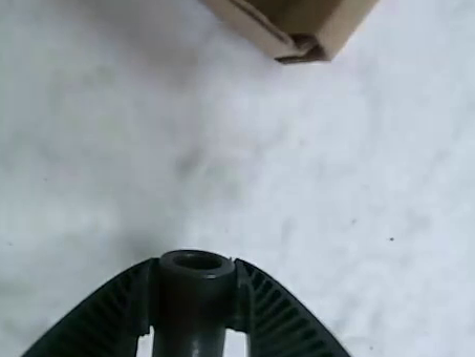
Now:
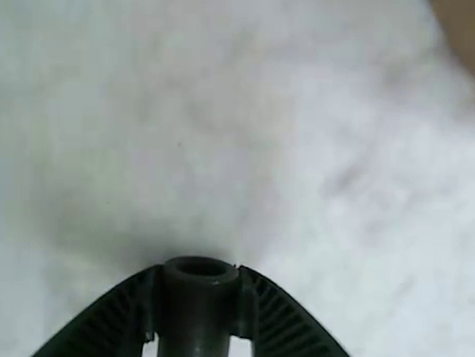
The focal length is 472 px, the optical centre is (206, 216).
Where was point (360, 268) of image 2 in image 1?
[246, 229]
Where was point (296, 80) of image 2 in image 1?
[119, 97]
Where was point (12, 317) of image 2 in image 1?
out of view
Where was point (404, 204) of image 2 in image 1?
[258, 162]
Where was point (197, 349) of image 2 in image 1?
moved
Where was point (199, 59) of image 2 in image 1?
[35, 110]
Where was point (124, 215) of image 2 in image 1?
[31, 255]
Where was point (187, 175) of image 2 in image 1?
[66, 205]
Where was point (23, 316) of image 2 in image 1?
out of view
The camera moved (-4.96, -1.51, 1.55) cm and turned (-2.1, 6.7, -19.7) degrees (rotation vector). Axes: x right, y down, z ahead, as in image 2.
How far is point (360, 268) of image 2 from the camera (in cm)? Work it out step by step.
Same point in image 1: (246, 229)
Lens distortion: small
With the camera's turn undone = (246, 229) rotated by (2.1, -6.7, 19.7) degrees = (188, 215)
Parallax in x = 188 - 360 = -172 px
Pixels from centre = 188 - 206 = -18 px
Depth = (focal length × move right - pixels from centre × move ahead) / parallax = (472 × (-4.96) - (-18) × 1.55) / (-172) = (-2341.12 - (-27.9)) / (-172) = -2313.22 / (-172) = 13.4 cm
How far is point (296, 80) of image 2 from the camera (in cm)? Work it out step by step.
Same point in image 1: (119, 97)
Lens distortion: small
With the camera's turn undone = (119, 97) rotated by (2.1, -6.7, 19.7) degrees = (111, 43)
Parallax in x = 111 - 296 = -185 px
Pixels from centre = 111 - 206 = -95 px
Depth = (focal length × move right - pixels from centre × move ahead) / parallax = (472 × (-4.96) - (-95) × 1.55) / (-185) = (-2341.12 - (-147.25)) / (-185) = -2193.87 / (-185) = 11.9 cm
